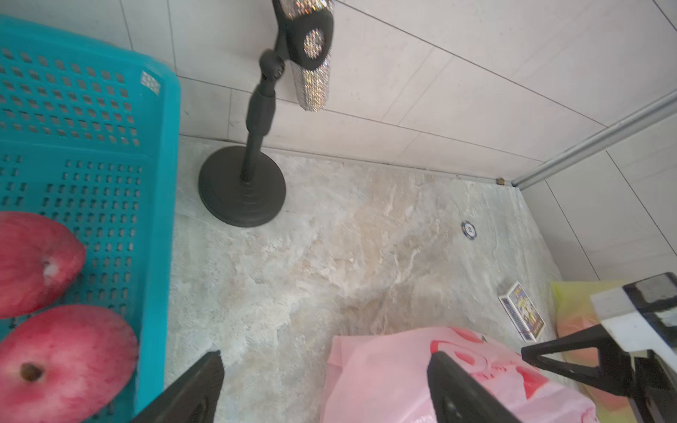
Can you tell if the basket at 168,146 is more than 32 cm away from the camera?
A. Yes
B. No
B. No

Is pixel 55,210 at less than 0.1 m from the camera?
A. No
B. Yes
A. No

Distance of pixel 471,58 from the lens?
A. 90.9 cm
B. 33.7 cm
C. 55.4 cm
B. 33.7 cm

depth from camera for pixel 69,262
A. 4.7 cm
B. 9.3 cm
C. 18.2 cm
C. 18.2 cm

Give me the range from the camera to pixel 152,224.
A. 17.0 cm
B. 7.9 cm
A. 17.0 cm

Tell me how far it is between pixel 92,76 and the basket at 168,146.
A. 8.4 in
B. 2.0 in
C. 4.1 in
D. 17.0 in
C. 4.1 in

